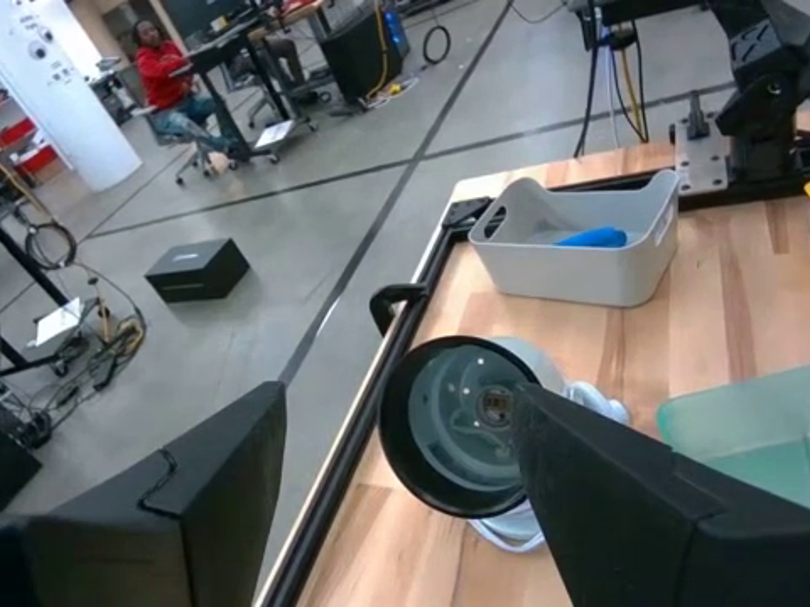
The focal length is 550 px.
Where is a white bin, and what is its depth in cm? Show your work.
Pixel: (608, 277)
Endpoints: (469, 238), (675, 238)
Size in pixels = 675 − 469 = 206 px
Physical size ≈ 21.0 cm
Distance = focal length × physical size ÷ size in pixels = 550 × 21.0 ÷ 206 = 56.1 cm
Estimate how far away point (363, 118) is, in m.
4.043
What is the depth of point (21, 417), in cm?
262.9
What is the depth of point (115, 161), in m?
4.869
